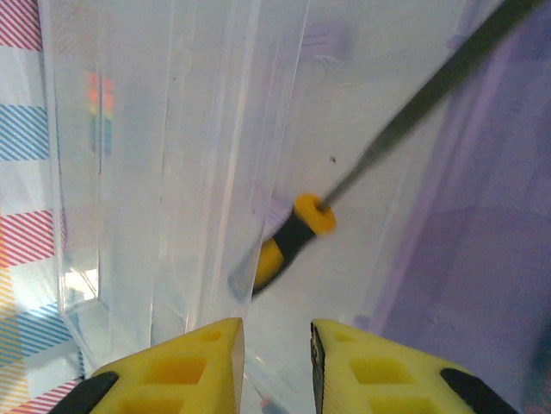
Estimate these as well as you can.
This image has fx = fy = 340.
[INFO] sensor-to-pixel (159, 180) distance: 33.6 centimetres.
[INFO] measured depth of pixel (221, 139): 26.7 centimetres.
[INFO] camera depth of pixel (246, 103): 24.3 centimetres.
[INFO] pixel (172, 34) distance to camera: 28.7 centimetres.
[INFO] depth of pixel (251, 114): 24.2 centimetres.
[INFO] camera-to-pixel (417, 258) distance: 18.0 centimetres.
